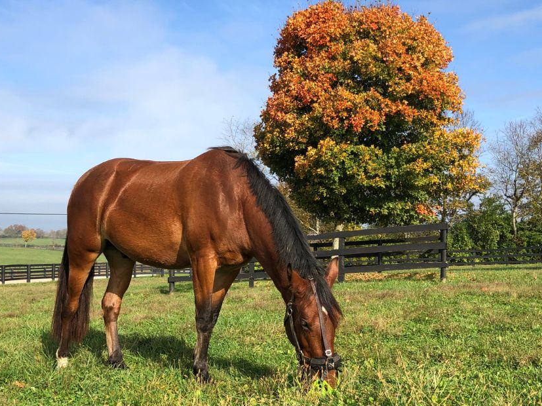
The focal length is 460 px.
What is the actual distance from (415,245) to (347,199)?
407 cm

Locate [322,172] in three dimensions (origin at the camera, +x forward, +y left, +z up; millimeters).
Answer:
(14407, -1598, 957)

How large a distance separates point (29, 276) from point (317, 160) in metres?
21.7

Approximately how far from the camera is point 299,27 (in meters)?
15.9

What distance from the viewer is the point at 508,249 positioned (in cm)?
2060

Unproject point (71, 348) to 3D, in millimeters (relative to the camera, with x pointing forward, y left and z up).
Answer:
(5183, 2288, -1661)

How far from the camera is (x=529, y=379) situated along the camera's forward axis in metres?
3.58

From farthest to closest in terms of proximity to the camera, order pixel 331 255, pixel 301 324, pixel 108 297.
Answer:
pixel 331 255
pixel 108 297
pixel 301 324

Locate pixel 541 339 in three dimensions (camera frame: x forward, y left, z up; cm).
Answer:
(479, -278, -141)

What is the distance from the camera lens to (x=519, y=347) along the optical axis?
14.7 feet

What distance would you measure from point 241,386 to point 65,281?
269cm

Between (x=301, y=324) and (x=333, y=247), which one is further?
(x=333, y=247)

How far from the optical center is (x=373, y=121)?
1426cm

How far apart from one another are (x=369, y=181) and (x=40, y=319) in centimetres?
980

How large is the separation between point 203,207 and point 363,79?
40.9 feet

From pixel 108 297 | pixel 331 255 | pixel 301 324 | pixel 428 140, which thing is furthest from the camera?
pixel 428 140

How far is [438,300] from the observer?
7841 millimetres

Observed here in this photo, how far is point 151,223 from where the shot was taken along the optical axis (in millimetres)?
4412

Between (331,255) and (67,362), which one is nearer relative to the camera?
(67,362)

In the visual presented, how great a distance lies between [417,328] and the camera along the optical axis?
5.71 m

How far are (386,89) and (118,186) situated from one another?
12264 millimetres

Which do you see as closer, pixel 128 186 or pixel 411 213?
pixel 128 186

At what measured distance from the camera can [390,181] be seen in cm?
1473
